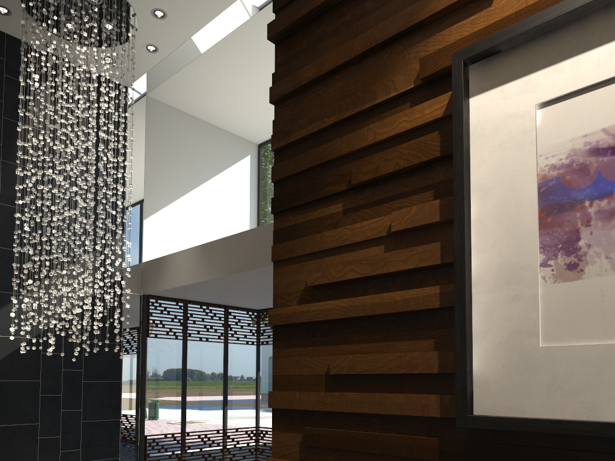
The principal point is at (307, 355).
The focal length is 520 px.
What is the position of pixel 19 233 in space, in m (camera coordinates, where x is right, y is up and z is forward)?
(-3.35, 1.41, 6.03)

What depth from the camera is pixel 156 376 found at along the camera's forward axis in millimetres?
8026

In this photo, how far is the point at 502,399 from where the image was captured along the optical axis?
99 cm

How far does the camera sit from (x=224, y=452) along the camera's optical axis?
887cm

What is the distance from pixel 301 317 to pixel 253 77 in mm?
7413

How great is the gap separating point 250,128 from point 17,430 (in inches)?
243

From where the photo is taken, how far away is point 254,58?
7146 mm

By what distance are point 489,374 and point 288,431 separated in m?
0.61

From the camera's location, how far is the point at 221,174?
908 cm

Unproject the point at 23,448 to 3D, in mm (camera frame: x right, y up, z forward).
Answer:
(-3632, -1202, 6627)

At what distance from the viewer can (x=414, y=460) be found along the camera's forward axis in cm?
115

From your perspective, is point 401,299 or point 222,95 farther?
point 222,95

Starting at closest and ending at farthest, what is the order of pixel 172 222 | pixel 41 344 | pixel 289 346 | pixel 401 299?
pixel 401 299, pixel 289 346, pixel 41 344, pixel 172 222

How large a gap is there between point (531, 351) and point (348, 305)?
18.3 inches

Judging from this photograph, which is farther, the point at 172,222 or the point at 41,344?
the point at 172,222

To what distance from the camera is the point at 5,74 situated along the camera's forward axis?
6622mm

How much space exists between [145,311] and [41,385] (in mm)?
1817

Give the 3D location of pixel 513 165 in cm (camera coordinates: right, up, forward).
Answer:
(39, 36, 99)

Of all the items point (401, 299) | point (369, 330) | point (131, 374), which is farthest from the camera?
point (131, 374)

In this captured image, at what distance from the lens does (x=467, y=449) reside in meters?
1.06

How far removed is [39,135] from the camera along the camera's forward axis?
247 inches

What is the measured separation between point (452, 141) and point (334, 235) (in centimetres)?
37

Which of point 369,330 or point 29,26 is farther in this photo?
point 29,26
